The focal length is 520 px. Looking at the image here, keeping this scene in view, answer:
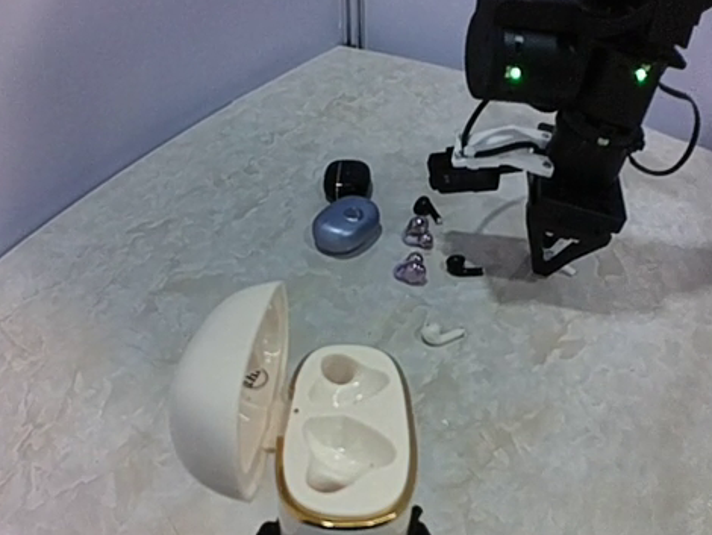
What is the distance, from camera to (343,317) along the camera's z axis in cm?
38.5

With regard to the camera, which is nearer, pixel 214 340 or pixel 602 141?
pixel 214 340

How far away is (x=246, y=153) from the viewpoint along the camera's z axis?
563 mm

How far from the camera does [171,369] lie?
1.150 feet

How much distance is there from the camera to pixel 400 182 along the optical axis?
0.51 meters

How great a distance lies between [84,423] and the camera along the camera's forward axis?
31.4cm

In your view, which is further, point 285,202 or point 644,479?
point 285,202

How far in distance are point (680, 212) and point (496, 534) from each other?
408mm

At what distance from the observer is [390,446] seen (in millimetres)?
82

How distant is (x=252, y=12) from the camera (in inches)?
25.63

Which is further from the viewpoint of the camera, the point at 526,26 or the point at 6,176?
the point at 6,176

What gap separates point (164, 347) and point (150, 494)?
0.388ft

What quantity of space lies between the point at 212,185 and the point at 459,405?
337mm

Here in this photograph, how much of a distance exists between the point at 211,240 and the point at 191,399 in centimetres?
40.1

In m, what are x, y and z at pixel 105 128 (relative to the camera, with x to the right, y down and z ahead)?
(-0.284, -0.160, 0.527)

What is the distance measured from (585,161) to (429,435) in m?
0.21

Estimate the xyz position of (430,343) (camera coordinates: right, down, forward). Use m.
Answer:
(0.054, 0.054, 0.363)

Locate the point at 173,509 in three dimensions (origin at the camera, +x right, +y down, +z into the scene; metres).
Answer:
(-0.109, 0.145, 0.273)

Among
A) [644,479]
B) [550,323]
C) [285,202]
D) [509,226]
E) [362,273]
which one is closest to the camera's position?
[644,479]

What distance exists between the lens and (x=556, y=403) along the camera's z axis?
0.33 metres

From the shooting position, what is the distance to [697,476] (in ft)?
0.90

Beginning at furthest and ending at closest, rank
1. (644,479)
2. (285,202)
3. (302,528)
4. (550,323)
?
(285,202), (550,323), (644,479), (302,528)

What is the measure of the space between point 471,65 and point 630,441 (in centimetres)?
26.3
